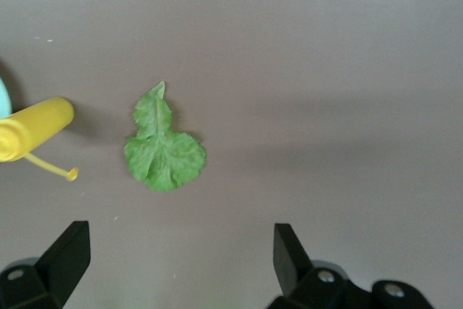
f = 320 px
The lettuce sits 0.321 m from the gripper's fingertips.
